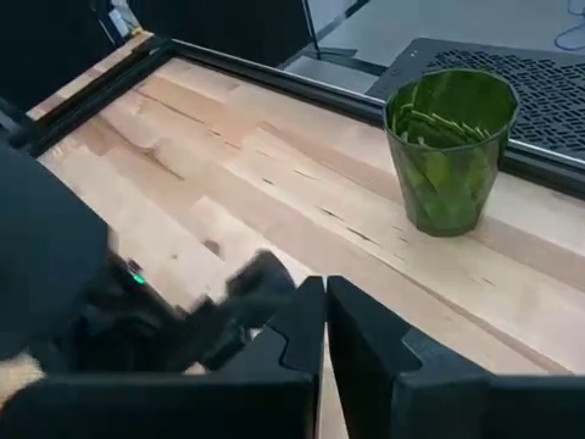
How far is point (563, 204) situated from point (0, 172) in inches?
14.88

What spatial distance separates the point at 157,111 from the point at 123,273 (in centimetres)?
47.5

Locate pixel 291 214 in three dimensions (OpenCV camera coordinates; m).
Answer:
(-0.001, -0.006, 0.404)

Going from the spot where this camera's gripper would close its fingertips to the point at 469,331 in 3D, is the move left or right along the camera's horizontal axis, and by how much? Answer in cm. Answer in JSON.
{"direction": "right", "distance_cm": 12.0}

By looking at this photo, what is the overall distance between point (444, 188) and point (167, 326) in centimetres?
20.8

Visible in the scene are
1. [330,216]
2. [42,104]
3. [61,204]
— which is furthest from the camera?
[42,104]

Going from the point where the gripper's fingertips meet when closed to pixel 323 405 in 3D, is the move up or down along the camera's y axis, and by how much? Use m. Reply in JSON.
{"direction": "down", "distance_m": 0.114}

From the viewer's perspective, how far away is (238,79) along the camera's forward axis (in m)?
0.600

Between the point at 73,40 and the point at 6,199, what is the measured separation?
153.0cm

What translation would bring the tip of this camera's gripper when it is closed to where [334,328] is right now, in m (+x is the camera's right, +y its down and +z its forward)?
(0.002, 0.006, -0.020)

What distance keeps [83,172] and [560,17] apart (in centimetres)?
197.8

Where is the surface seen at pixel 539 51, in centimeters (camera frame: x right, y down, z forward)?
(42.1, -28.6, 68.0)

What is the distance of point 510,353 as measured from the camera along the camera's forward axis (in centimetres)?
27.0

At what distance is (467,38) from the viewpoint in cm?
176.8

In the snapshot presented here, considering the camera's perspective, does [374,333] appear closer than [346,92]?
Yes

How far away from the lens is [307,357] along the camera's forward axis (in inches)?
2.42

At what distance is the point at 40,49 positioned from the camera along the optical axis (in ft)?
4.208

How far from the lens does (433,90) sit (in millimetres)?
304

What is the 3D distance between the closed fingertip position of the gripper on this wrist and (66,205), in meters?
0.087

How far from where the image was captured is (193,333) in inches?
7.95

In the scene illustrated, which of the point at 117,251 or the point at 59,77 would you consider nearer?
the point at 117,251

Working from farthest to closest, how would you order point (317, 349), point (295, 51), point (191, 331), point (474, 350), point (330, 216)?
point (295, 51), point (330, 216), point (474, 350), point (191, 331), point (317, 349)

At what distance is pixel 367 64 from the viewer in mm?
1852

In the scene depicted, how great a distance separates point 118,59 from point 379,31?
1.594m

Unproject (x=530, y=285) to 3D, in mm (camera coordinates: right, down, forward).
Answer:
(176, 49, 294)

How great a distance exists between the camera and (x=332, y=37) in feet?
6.856
